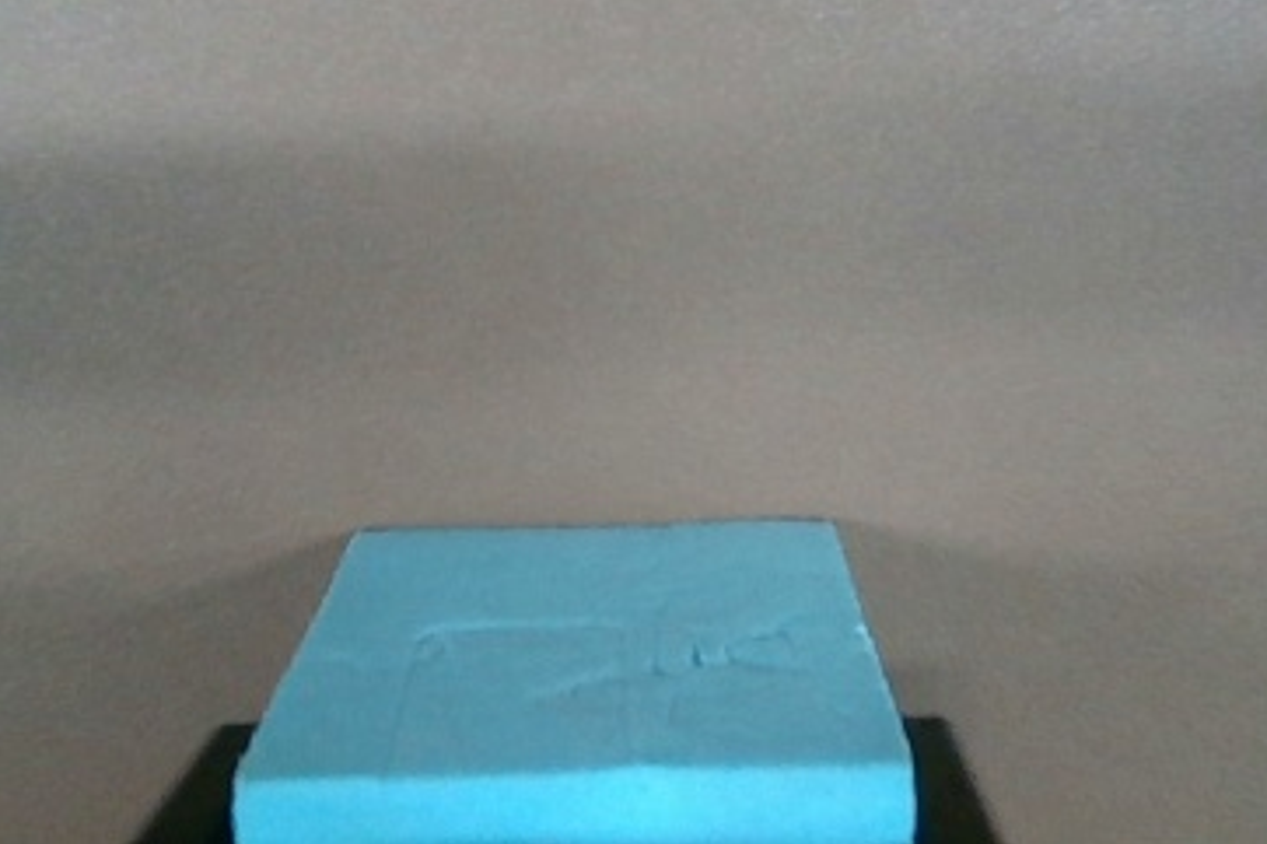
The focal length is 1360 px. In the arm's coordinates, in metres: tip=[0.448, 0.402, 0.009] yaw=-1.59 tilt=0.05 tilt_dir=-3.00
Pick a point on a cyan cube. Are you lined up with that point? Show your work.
Cyan cube: at (568, 821)
Where the gripper would land: (586, 761)
Offset right in the image: about 0.001 m
Offset up in the image: about 0.018 m (measured in the arm's xy plane; from this camera angle, the point appears below the landing spot)
Image right, in the arm's axes = (cos(yaw), sin(yaw)) = (cos(-1.59), sin(-1.59)) = (-0.019, -1.000)
Image up, in the arm's axes = (-sin(yaw), cos(yaw)) = (1.000, -0.019)
Move = offset right * image right + offset up * image up = 0.001 * (-0.019, -1.000) + 0.018 * (1.000, -0.019) = (0.018, -0.001) m
Target = tip + move = (0.448, 0.402) + (0.018, -0.001) = (0.466, 0.401) m
Distance to move = sqrt(0.018^2 + (-0.001)^2) = 0.018 m
Lined up (within 0.02 m)? 0.018 < 0.02, so yes
